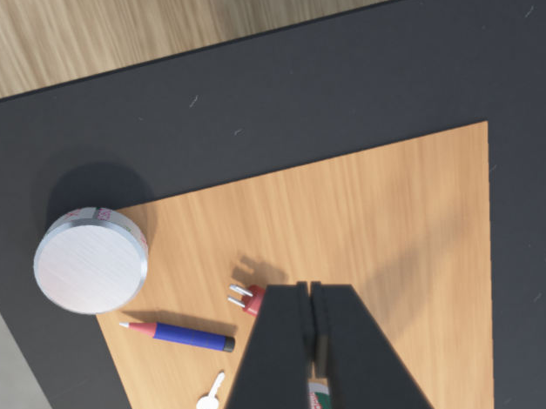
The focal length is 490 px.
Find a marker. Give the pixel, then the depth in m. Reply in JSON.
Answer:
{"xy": [185, 335], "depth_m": 0.455}

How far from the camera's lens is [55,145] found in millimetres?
394

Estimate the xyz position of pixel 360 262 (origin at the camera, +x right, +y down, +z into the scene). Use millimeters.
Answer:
(86, 57, 481)

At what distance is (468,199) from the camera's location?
48.1 cm

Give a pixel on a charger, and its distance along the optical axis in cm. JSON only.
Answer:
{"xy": [248, 298], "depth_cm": 45.0}

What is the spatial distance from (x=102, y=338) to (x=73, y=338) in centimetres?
2.5

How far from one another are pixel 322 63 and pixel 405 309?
26.6 cm

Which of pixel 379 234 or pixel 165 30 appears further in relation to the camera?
pixel 165 30

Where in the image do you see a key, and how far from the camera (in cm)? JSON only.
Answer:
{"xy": [210, 398], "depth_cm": 49.6}

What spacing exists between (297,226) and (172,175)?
122mm

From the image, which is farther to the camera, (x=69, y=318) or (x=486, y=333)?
(x=486, y=333)

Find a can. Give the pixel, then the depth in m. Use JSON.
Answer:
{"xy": [91, 261], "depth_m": 0.392}

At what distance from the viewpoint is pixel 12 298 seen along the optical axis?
1.403 ft

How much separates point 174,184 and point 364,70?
0.189 meters

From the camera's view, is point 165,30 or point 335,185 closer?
point 335,185

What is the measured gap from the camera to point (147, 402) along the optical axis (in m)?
0.487

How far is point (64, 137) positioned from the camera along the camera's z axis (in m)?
0.393

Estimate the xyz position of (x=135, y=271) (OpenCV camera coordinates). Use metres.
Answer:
(-0.111, 0.055, 0.402)

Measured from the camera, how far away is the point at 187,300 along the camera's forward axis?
0.458 meters

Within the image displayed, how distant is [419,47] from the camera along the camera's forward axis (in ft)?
1.390

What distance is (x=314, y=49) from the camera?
407mm
